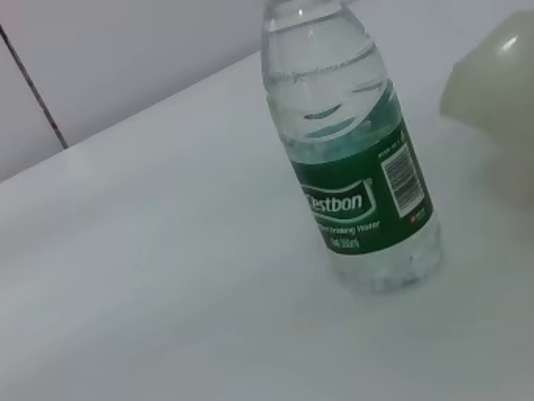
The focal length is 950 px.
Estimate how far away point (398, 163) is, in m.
0.453
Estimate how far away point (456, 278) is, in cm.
47.9
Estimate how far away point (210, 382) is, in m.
0.474
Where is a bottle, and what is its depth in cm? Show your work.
Position in the image: (332, 99)
Opposite edges: (278, 134), (392, 88)
Size in the image = √((392 − 278)² + (134 − 88)²) = 123 px
Physical size ≈ 5.8 cm
Depth = focal length × physical size / size in the image = 950 × 5.8 / 123 = 44.8 cm
